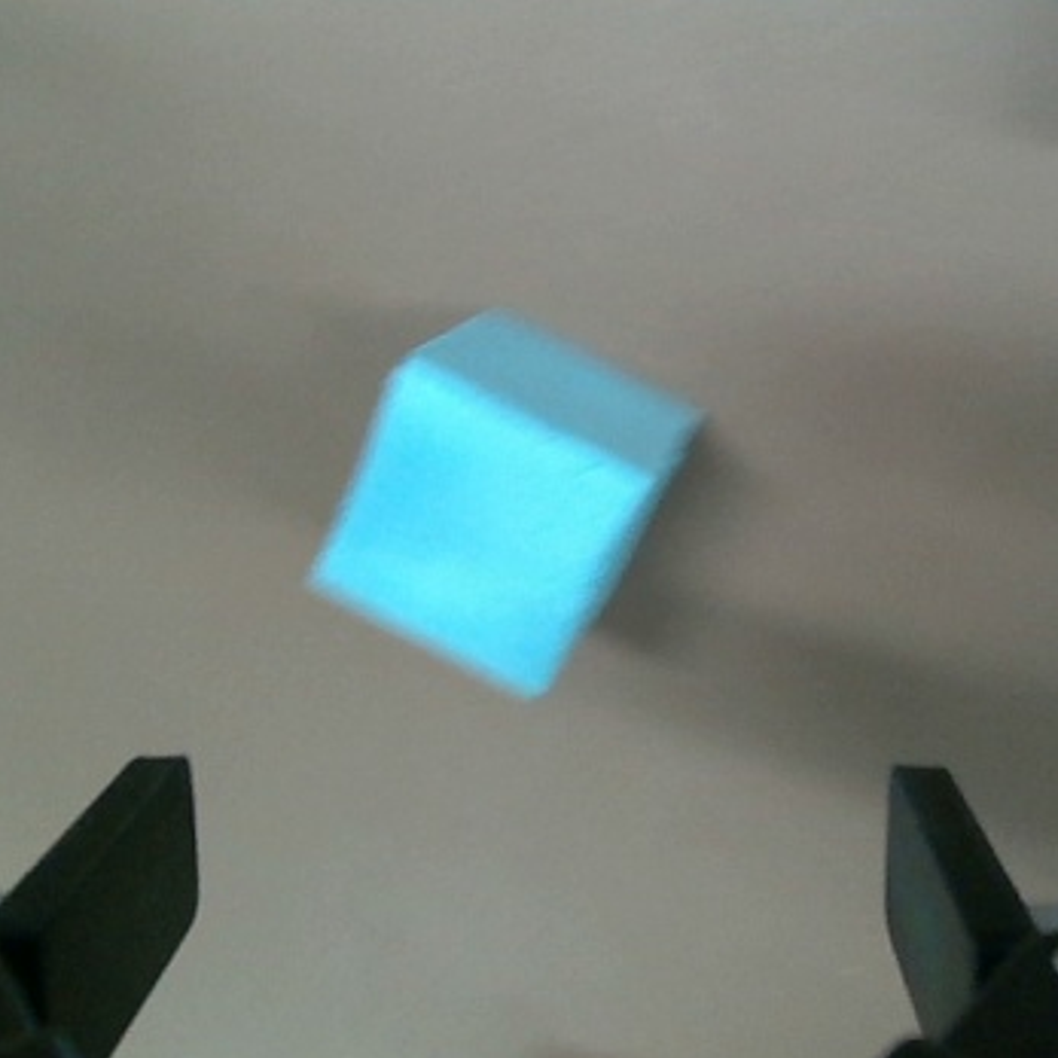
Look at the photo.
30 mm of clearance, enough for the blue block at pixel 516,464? No
